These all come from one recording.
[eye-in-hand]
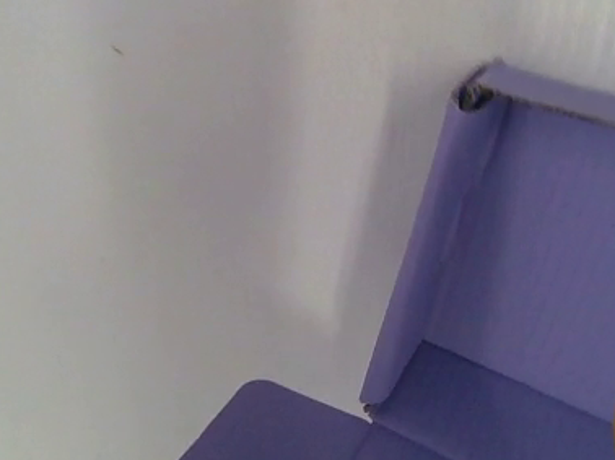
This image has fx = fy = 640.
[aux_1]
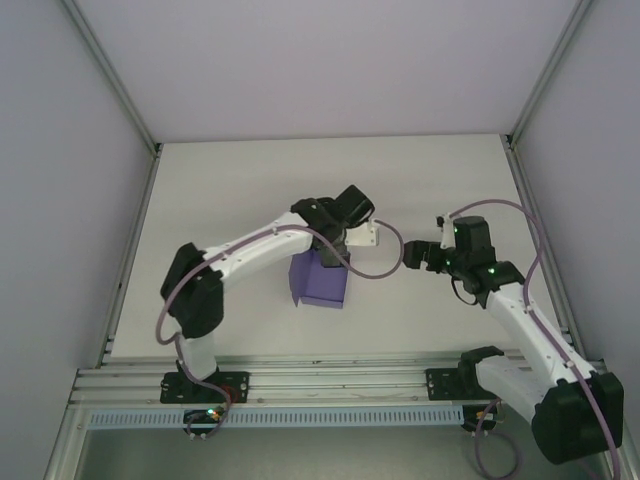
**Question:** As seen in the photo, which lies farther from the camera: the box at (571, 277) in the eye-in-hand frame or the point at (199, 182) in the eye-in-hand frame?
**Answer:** point at (199, 182) in the eye-in-hand frame

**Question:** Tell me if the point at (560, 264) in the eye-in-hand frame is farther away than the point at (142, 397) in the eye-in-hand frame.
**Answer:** no

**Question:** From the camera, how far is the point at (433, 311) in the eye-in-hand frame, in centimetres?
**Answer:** 22.2

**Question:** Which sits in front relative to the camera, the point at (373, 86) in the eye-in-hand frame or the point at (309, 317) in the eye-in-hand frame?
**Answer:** point at (373, 86) in the eye-in-hand frame

